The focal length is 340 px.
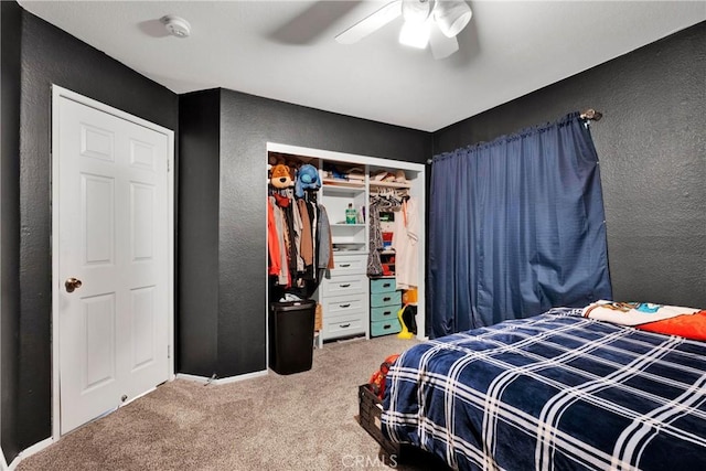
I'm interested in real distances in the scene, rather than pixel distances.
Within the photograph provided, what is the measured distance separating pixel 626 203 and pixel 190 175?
3.26 meters

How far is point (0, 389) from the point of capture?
5.41 ft

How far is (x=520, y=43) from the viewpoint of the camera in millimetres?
2111

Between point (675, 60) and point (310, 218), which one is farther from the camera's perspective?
point (310, 218)

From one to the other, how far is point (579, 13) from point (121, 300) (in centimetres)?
334

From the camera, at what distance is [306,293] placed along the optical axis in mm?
3645

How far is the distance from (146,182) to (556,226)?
10.3 feet

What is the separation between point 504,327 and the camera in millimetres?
1954

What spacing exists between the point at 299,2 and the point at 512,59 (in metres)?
1.47

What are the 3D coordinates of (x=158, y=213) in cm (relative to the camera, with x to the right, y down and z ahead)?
(-153, -17, 265)

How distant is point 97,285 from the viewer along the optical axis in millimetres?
2207

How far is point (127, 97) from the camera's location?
2406 mm

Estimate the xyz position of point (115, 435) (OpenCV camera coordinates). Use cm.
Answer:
(-141, 118, 201)

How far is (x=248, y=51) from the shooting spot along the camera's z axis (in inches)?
86.4

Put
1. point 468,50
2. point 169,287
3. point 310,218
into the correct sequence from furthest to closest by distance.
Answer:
1. point 310,218
2. point 169,287
3. point 468,50

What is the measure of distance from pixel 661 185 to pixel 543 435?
1939 mm

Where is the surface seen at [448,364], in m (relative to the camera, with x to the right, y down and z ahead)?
(0.41, 0.55, 1.45)

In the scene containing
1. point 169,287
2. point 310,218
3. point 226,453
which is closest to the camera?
point 226,453

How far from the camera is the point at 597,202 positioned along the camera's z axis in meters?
2.40

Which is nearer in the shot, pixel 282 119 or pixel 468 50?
pixel 468 50

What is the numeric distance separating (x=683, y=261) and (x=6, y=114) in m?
3.80

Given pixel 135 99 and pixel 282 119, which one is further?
pixel 282 119

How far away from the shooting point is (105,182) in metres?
2.25
